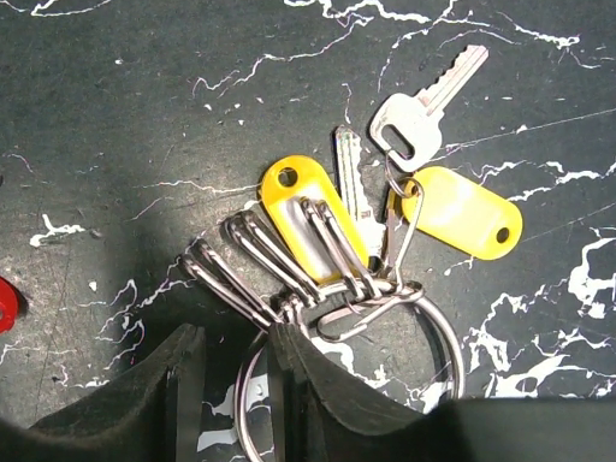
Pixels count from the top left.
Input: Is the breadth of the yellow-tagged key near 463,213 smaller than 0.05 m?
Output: yes
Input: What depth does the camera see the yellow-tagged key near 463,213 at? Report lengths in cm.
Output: 16.5 cm
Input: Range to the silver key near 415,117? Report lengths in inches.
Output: 6.3 in
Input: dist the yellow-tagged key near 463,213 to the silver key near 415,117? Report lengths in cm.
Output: 3.7 cm
